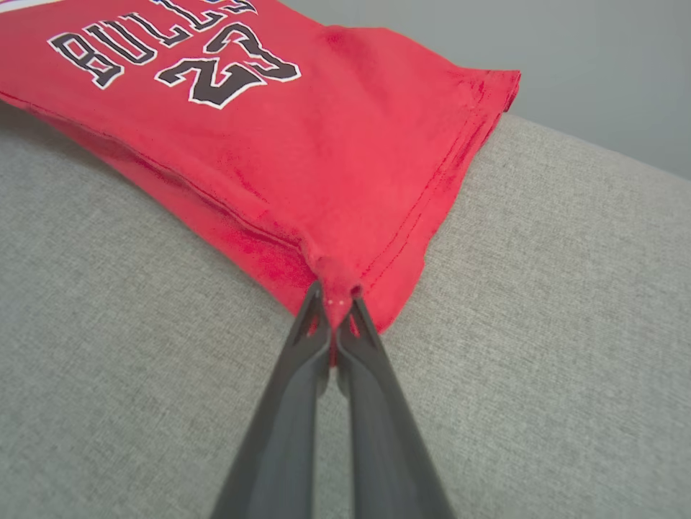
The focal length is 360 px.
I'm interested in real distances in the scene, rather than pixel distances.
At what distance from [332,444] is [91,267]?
0.14m

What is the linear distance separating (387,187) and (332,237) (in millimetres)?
44

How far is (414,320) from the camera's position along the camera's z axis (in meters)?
0.16

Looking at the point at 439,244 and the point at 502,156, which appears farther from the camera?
the point at 502,156

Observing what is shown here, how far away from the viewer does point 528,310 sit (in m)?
0.17

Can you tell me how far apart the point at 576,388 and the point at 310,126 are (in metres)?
0.18

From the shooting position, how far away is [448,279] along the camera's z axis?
0.18 metres

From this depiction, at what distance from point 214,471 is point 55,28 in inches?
12.50

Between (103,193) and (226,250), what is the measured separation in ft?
0.28

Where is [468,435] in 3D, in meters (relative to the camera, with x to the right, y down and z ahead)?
(0.049, 0.070, 0.144)

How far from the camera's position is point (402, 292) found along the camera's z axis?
160 millimetres

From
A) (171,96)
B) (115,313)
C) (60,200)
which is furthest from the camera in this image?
(171,96)

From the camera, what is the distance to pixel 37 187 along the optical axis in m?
0.18

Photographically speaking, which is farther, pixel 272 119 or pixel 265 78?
pixel 265 78

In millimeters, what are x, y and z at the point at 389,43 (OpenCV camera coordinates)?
(32, -158, 259)

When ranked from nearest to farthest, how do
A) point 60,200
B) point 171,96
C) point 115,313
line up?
1. point 115,313
2. point 60,200
3. point 171,96

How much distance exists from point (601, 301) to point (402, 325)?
100mm

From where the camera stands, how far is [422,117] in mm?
222

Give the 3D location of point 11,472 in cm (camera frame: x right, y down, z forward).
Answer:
(-13.3, 8.5, 12.6)

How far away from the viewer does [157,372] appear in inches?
5.72

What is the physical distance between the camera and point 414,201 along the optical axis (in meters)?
0.18

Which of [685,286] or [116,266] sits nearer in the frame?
[116,266]

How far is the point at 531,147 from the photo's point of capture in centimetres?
23.5
